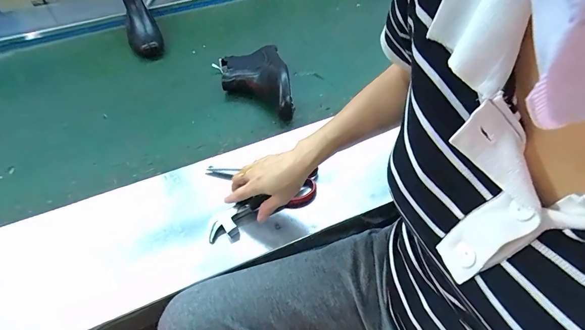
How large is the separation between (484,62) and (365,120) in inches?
10.49

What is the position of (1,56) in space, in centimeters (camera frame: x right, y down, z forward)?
(-84.7, -31.4, 93.9)

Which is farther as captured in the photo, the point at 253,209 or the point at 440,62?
the point at 253,209

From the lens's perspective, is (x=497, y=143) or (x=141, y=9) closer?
(x=497, y=143)

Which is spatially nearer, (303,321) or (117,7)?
(303,321)

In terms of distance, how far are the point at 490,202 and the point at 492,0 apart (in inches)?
4.62

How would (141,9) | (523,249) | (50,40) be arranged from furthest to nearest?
(50,40) → (141,9) → (523,249)

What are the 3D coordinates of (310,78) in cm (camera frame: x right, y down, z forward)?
(4.7, -22.9, 85.3)

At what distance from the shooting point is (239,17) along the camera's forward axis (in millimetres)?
1116

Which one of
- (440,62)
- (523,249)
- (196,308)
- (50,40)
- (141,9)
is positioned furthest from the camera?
(50,40)

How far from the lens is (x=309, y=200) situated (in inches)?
21.70

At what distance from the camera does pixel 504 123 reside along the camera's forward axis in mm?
185

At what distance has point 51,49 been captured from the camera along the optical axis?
99.4 centimetres

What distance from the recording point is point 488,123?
189 mm

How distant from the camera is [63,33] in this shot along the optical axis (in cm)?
100.4

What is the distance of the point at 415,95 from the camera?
0.24 metres

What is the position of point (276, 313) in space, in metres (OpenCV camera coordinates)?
(-0.022, 0.194, 0.424)

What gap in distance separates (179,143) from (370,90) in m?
0.44

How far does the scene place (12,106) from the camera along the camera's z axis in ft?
2.97

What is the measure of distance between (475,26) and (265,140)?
49.1 cm

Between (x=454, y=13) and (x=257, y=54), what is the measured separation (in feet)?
2.23

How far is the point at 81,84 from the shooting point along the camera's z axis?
951mm

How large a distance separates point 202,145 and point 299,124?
0.21m
